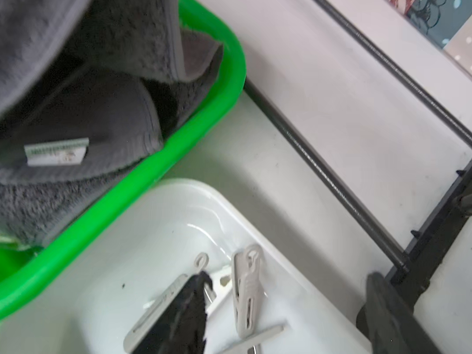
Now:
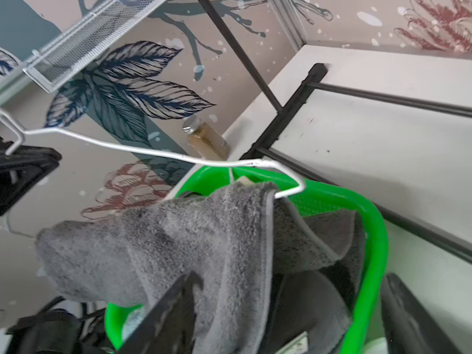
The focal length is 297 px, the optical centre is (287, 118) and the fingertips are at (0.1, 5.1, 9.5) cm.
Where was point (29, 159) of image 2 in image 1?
out of view
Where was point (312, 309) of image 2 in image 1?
[109, 120]
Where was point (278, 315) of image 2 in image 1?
[52, 109]
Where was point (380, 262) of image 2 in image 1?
[218, 110]
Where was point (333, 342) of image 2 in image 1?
[124, 162]
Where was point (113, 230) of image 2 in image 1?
out of view
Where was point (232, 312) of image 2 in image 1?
out of view
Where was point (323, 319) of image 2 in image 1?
[121, 135]
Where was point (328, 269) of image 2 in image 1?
[156, 87]
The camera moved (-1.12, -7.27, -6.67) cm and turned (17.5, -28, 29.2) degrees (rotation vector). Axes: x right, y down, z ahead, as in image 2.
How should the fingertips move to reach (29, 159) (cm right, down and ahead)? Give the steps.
Same point in image 1: out of view, so can't triangulate
Estimated depth ≈ 24.6 cm
Right of the camera ≈ -21.4 cm
Down from the camera ≈ 3.2 cm
Offset = (right, down, depth) - fingertips = (-21.4, 3.2, 24.6) - (0.1, 5.1, 9.5) = (-21.5, -1.9, 15.1) cm
Between the fingers? no
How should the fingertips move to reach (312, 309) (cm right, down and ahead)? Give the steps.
Same point in image 1: (109, 120)
Lens distortion: small, but non-square pixels can throw off triangulation
Estimated depth ≈ 30.3 cm
Right of the camera ≈ 2.6 cm
Down from the camera ≈ 18.2 cm
Offset = (right, down, depth) - fingertips = (2.6, 18.2, 30.3) - (0.1, 5.1, 9.5) = (2.5, 13.1, 20.8) cm
Between the fingers? no
